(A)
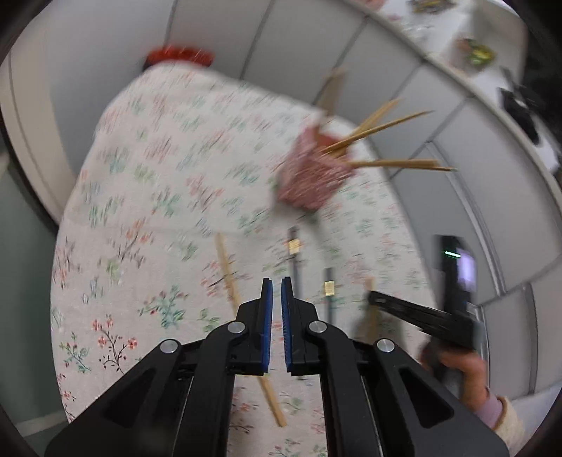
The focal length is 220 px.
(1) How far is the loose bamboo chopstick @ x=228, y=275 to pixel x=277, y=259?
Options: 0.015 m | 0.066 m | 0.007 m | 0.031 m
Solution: 0.066 m
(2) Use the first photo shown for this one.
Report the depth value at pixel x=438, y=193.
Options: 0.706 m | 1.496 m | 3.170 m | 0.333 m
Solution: 0.706 m
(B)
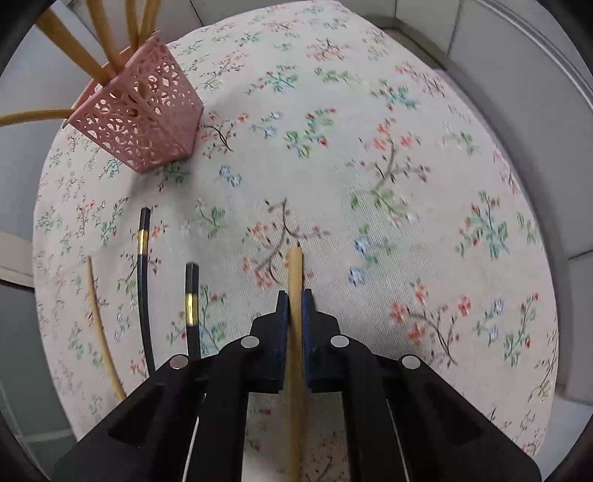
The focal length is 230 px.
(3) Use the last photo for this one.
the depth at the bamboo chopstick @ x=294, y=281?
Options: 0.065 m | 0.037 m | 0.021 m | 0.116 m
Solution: 0.116 m
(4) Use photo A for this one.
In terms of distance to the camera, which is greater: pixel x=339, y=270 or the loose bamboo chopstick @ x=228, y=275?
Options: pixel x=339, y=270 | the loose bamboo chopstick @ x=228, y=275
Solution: pixel x=339, y=270
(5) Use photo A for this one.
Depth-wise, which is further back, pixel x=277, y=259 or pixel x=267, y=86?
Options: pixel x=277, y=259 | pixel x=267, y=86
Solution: pixel x=267, y=86
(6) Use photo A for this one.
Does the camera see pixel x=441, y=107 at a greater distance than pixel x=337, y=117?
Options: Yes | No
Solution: No
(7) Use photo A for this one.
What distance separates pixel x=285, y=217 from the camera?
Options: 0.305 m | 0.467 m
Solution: 0.305 m
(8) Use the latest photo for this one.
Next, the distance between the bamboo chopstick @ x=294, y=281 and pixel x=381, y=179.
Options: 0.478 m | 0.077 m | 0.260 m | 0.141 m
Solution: 0.077 m
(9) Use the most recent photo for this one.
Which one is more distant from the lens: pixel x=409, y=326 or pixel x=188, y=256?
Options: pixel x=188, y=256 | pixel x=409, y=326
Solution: pixel x=188, y=256
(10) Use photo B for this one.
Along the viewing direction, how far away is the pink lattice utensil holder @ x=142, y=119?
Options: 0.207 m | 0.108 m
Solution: 0.108 m
